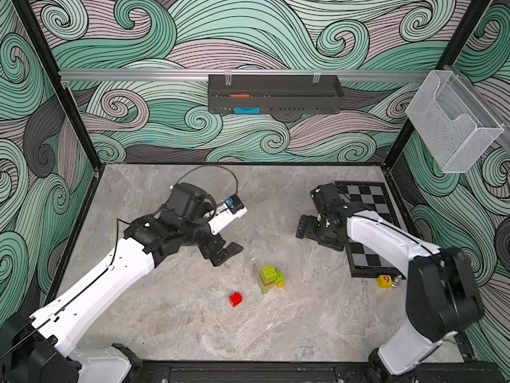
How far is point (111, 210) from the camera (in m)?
1.095
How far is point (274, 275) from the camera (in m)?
0.817
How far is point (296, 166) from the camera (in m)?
1.238
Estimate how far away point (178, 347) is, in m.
0.805
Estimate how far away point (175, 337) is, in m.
0.822
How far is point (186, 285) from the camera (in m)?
0.916
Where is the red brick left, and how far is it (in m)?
(235, 299), 0.865 m
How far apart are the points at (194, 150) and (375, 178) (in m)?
0.715
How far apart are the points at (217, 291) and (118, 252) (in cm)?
47.2
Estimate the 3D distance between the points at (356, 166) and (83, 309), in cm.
111.7
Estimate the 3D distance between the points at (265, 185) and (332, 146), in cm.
31.8
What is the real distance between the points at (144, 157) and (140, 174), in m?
0.094
